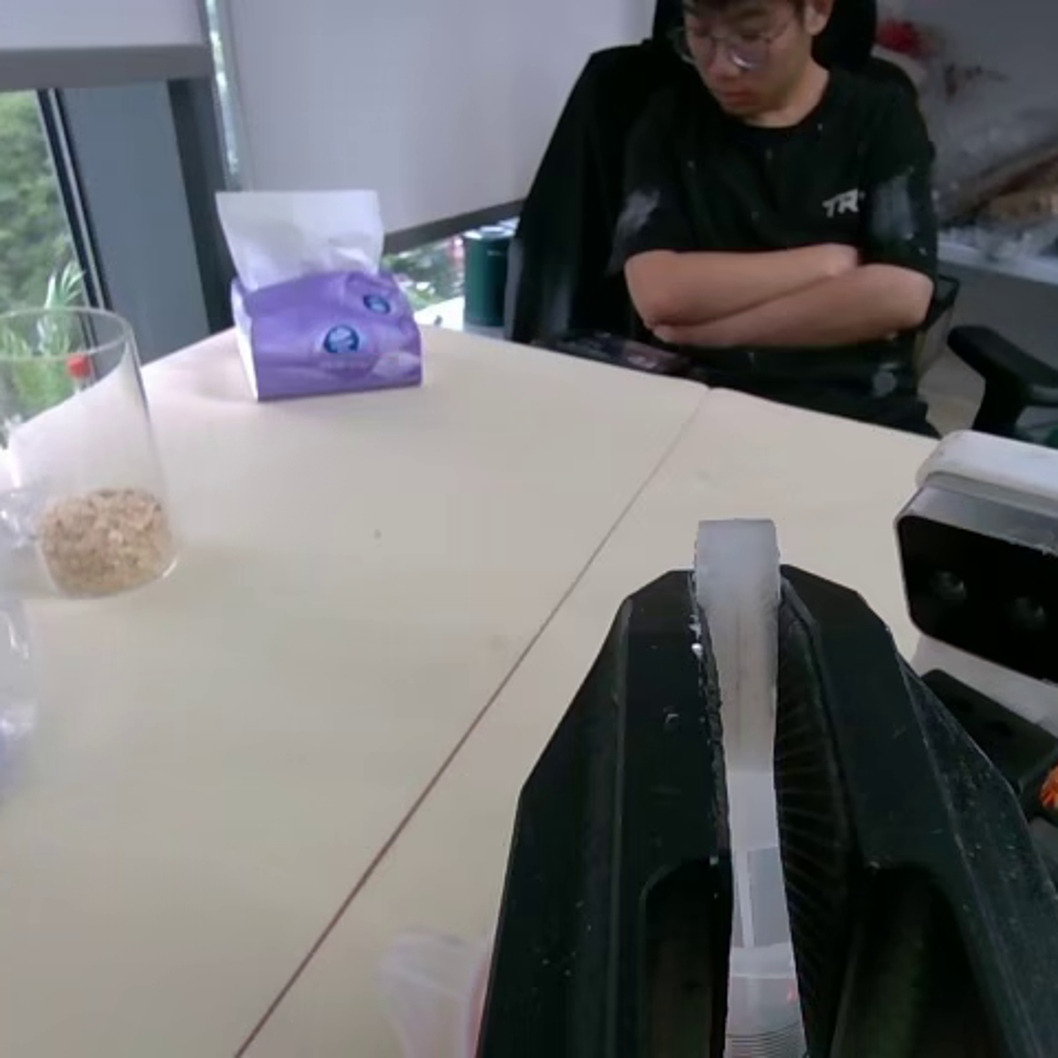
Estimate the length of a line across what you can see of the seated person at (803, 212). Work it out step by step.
Actual size ≈ 40.4 cm
Edges: (623, 203), (936, 220)
Apparent size = √((936 - 623)² + (220 - 203)²) = 313 px
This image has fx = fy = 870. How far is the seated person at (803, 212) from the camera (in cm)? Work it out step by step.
Depth = focal length × actual size / apparent size = 870 × 40.4 / 313 = 112.3 cm
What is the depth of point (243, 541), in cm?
47.4
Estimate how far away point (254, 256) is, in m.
0.57
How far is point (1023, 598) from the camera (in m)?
0.17
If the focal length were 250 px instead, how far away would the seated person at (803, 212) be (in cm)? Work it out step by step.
Depth = focal length × actual size / apparent size = 250 × 40.4 / 313 = 32.3 cm
